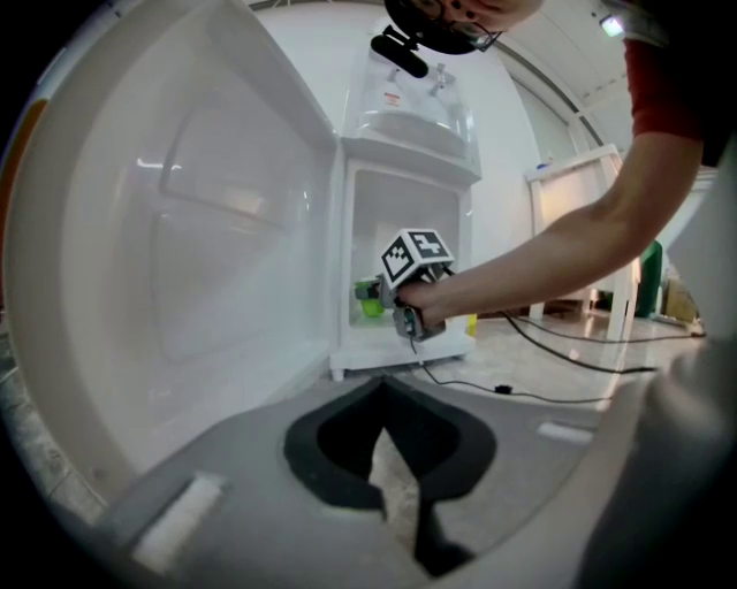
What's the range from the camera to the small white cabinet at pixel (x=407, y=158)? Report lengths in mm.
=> 267 millimetres
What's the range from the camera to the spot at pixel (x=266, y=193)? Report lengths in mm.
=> 146 millimetres
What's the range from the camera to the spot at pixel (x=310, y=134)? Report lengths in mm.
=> 178 millimetres
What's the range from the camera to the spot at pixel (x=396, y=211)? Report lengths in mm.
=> 421 millimetres
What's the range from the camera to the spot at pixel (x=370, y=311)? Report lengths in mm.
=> 350 millimetres
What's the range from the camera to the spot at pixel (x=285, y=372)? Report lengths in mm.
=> 161 millimetres
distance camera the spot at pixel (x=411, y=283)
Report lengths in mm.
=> 249 millimetres
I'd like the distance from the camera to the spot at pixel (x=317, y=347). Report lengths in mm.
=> 224 millimetres
